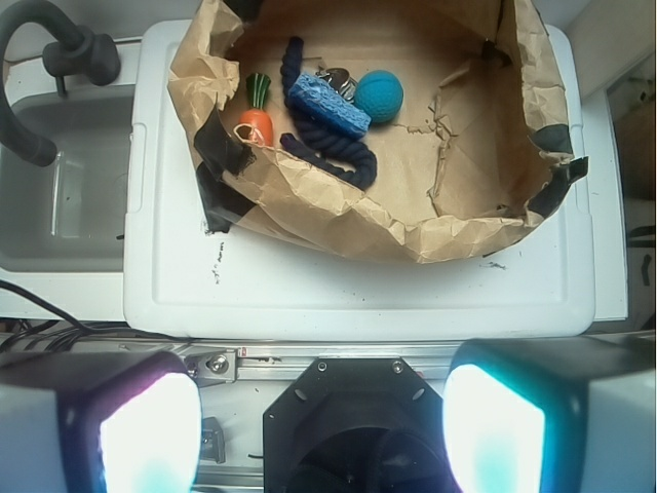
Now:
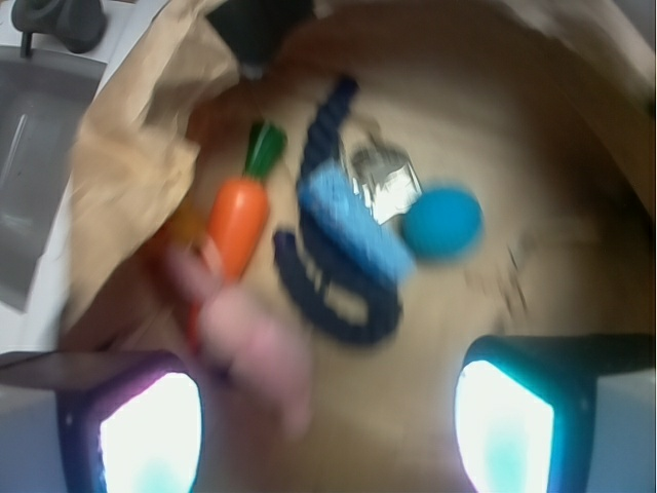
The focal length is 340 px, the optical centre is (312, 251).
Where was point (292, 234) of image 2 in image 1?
[291, 134]
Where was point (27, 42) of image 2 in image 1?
[61, 84]
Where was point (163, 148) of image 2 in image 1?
[221, 64]
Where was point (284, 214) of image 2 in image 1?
[282, 129]
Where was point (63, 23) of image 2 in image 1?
[95, 57]
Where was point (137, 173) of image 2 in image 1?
[211, 78]
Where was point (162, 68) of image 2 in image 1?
[211, 26]
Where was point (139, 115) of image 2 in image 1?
[206, 50]
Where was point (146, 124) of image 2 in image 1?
[209, 54]
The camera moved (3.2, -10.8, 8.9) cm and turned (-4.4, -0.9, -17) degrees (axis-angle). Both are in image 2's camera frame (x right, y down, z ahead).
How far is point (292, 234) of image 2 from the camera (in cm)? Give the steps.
Match in image 1: (291, 134)
Lens distortion: small
With the camera's turn undone = (291, 134) rotated by (4.4, 0.9, 17) degrees = (336, 104)
Disparity in y = 104 - 234 = -130 px
Pixels from centre = 104 - 251 = -147 px
Depth = (focal length × move down - pixels from centre × move ahead) / disparity = (340 × (-10.8) - (-147) × 8.9) / (-130) = (-3672 - (-1308.3)) / (-130) = -2363.7 / (-130) = 18.2 cm
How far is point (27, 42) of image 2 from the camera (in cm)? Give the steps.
Match in image 1: (61, 84)
Lens distortion: too large to triangulate
Estimated depth ≈ 23.6 cm
